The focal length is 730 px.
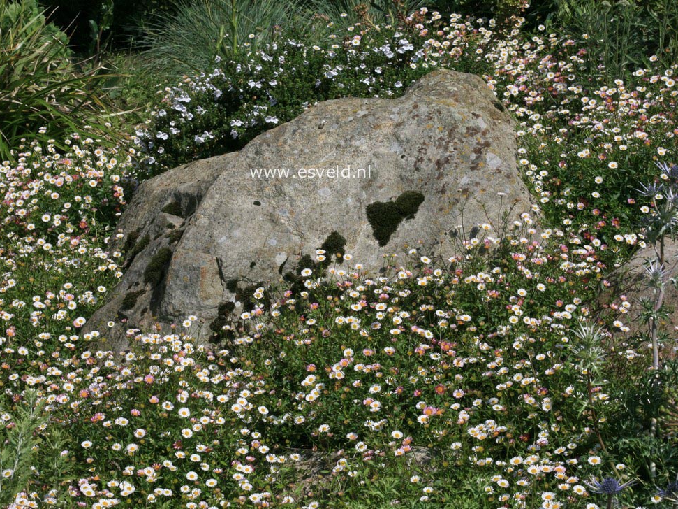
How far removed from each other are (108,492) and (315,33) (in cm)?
710

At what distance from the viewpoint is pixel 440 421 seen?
3.57m

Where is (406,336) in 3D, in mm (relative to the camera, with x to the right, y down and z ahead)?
(395, 479, 4285)

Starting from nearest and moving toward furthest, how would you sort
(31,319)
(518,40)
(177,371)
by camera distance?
(177,371), (31,319), (518,40)

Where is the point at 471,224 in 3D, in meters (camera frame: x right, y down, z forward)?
(0.88, -0.20, 4.87)

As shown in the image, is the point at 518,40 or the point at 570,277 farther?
the point at 518,40

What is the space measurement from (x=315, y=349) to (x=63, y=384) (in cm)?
139

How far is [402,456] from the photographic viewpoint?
338cm

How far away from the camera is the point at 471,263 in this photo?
466 centimetres

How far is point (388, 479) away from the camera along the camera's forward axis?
3.20m

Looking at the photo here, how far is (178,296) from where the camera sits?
4765mm

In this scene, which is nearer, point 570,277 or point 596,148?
point 570,277

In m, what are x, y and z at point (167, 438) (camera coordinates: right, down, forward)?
(-0.82, 0.88, 3.53)

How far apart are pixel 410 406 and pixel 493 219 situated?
1.66 m

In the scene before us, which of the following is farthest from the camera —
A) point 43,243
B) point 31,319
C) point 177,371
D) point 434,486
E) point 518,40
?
point 518,40

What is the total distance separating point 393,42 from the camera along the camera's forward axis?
7.20 m

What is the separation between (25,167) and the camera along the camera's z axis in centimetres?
757

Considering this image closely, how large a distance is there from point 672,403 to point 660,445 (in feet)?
0.72

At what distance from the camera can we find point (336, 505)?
325 centimetres

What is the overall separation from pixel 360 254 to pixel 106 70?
7438mm

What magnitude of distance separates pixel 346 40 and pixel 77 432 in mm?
5655

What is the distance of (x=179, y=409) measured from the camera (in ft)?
12.1
